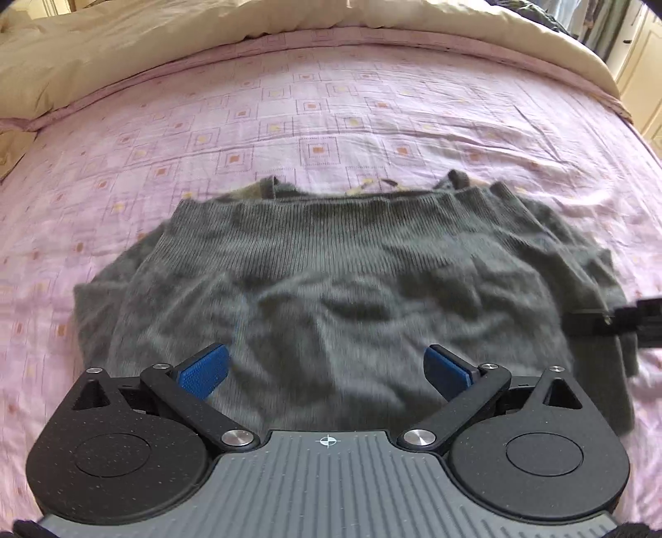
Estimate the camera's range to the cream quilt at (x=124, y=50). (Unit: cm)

About 33.1 centimeters

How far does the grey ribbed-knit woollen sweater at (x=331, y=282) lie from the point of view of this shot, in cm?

About 20.4 centimeters

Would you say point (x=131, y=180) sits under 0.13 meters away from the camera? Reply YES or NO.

NO

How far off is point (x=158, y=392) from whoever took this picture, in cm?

About 7.6 centimeters

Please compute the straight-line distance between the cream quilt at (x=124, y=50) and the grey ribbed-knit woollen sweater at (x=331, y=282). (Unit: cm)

About 54.0 centimeters

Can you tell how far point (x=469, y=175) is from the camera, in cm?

About 26.9 centimeters

